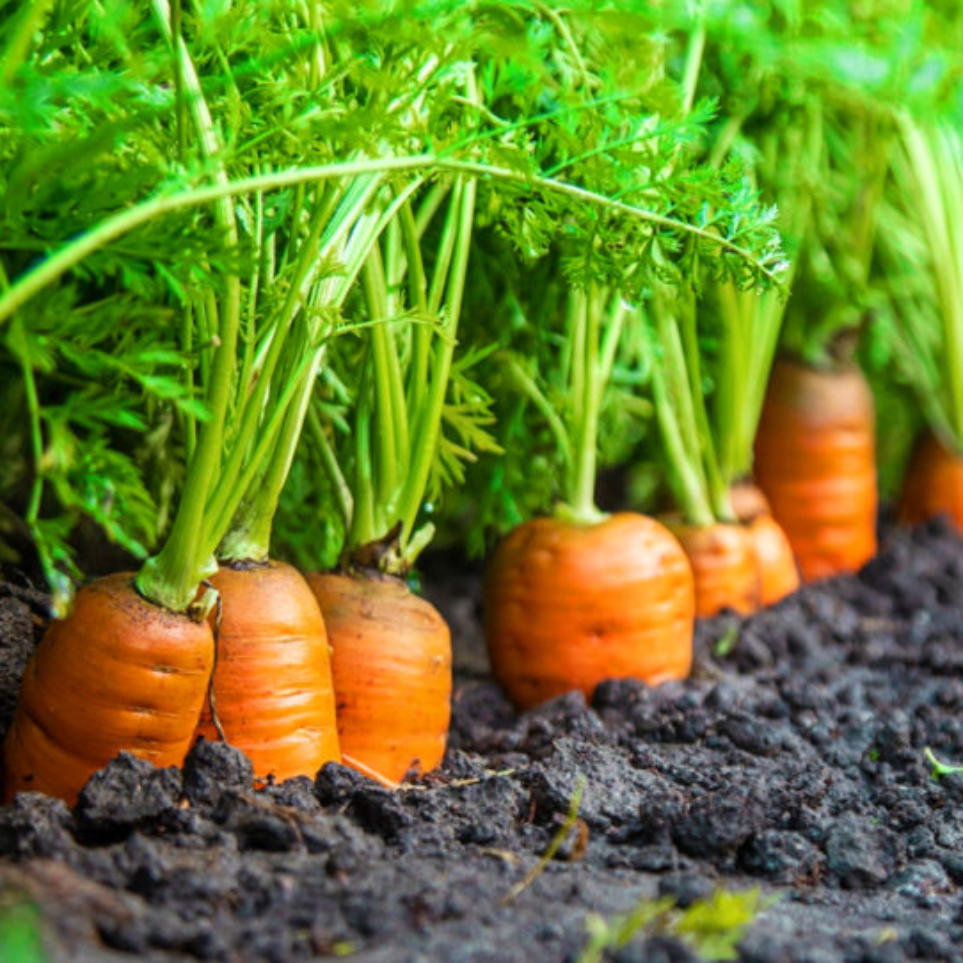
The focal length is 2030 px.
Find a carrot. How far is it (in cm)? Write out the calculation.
Pixel: (819, 464)
Edge pixels: (807, 366), (834, 573)
Apparent size = √((834 - 807)² + (573 - 366)²) = 209 px
Actual size ≈ 7.5 cm
Distance from the camera = focal length · actual size / apparent size = 2030 · 7.5 / 209 = 72.8 cm
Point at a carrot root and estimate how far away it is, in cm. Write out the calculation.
Pixel: (107, 692)
Edge pixels: (2, 800), (183, 615)
Apparent size = √((183 - 2)² + (800 - 615)²) = 259 px
Actual size ≈ 5.8 cm
Distance from the camera = focal length · actual size / apparent size = 2030 · 5.8 / 259 = 45.5 cm
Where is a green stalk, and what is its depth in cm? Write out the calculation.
Pixel: (436, 379)
Edge pixels: (407, 560), (471, 180)
Apparent size = √((471 - 407)² + (560 - 180)²) = 385 px
Actual size ≈ 9.7 cm
Distance from the camera = focal length · actual size / apparent size = 2030 · 9.7 / 385 = 51.1 cm
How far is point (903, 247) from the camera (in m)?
0.762
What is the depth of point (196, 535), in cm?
45.8
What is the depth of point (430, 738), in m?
0.513
